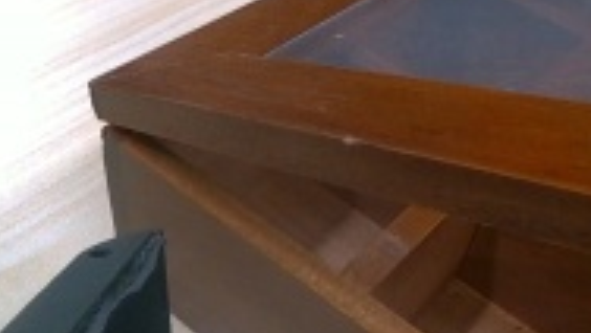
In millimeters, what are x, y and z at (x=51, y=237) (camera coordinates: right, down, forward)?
(-69, 20, 197)

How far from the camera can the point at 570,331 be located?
176 millimetres

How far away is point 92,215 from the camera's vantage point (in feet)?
0.67

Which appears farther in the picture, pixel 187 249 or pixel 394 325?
pixel 187 249

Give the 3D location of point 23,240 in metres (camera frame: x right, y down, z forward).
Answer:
(-0.077, 0.021, 0.195)

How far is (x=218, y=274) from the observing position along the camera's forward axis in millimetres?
152

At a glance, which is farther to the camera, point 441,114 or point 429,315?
point 429,315

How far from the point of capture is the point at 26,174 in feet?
0.70

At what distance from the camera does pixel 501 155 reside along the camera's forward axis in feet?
0.29

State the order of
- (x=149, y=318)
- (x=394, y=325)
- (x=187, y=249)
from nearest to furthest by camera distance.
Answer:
(x=149, y=318) < (x=394, y=325) < (x=187, y=249)

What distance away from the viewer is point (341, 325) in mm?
128

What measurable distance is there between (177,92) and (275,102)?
0.91 inches

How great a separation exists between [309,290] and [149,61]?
2.44 inches

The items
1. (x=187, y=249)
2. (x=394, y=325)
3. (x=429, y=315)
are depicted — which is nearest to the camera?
(x=394, y=325)

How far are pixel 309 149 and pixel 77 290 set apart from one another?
0.04 m

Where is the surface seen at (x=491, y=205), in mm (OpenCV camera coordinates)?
(25, 5, 86)

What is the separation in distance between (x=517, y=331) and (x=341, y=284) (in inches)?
3.17

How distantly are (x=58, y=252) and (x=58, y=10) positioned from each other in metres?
0.12

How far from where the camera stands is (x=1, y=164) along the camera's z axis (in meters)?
0.21

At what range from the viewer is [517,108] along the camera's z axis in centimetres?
10.0

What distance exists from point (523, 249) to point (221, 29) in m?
0.10

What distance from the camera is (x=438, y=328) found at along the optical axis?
18.4 centimetres

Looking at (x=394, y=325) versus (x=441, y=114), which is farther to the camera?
(x=394, y=325)
